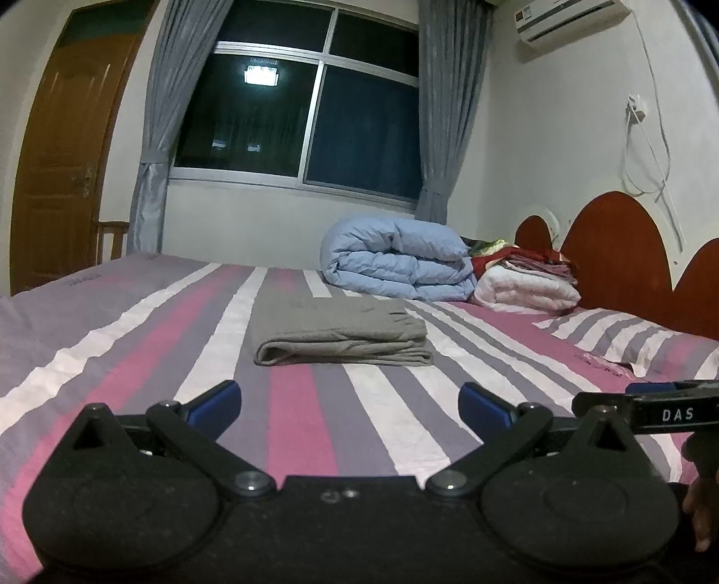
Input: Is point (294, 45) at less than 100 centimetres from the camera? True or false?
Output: false
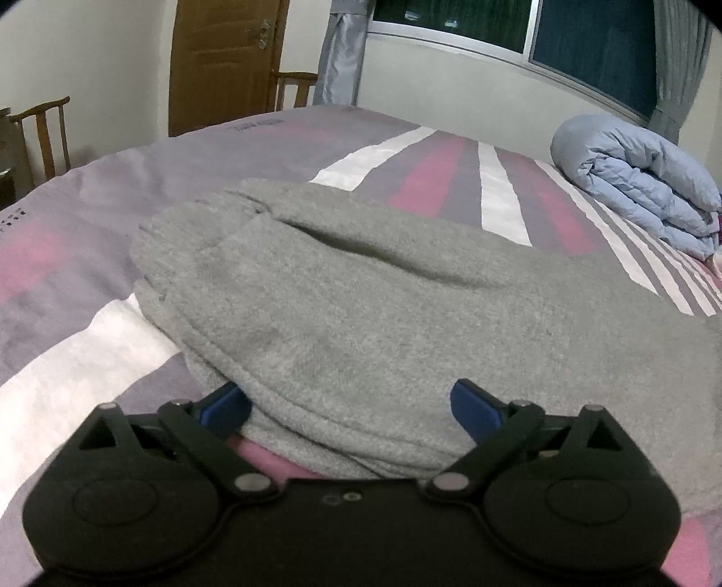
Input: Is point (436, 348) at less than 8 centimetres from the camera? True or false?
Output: false
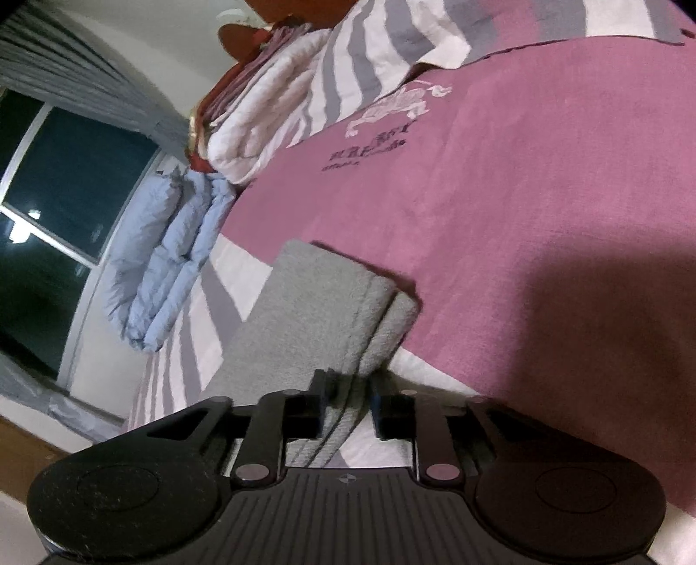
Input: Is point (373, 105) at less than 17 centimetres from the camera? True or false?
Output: false
